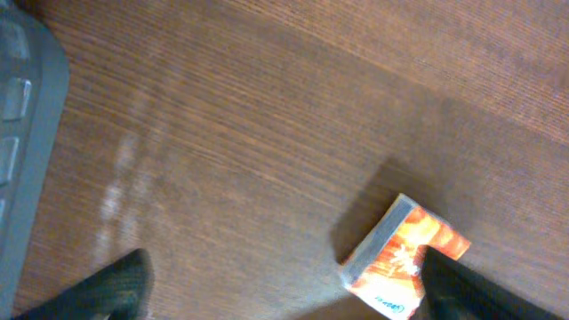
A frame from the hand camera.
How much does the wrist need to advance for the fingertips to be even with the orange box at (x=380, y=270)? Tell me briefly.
It's 0.066 m.
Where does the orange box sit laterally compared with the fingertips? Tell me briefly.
Roughly 0.063 m right.
